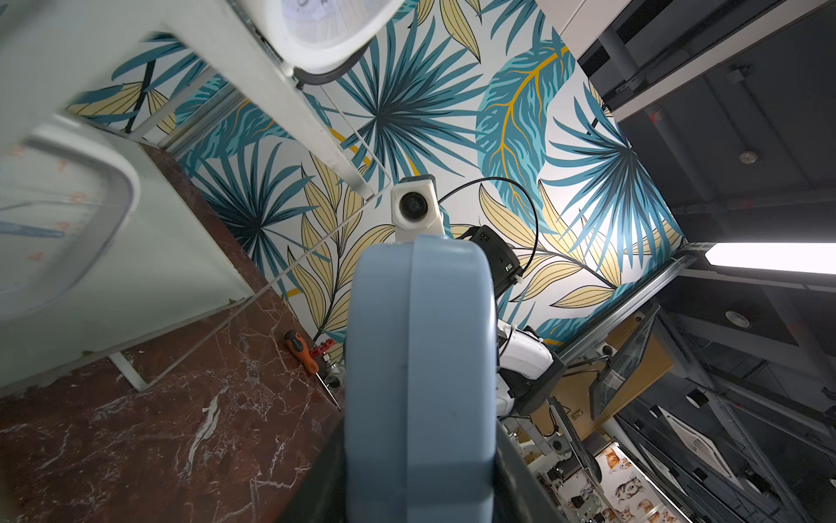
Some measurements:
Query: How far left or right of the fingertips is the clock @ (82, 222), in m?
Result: 0.162 m left
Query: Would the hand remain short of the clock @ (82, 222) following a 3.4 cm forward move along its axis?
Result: yes
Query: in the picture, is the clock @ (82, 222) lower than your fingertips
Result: no
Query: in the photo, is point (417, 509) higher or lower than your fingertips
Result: lower
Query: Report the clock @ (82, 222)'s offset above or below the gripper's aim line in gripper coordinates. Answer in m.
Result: 0.040 m up
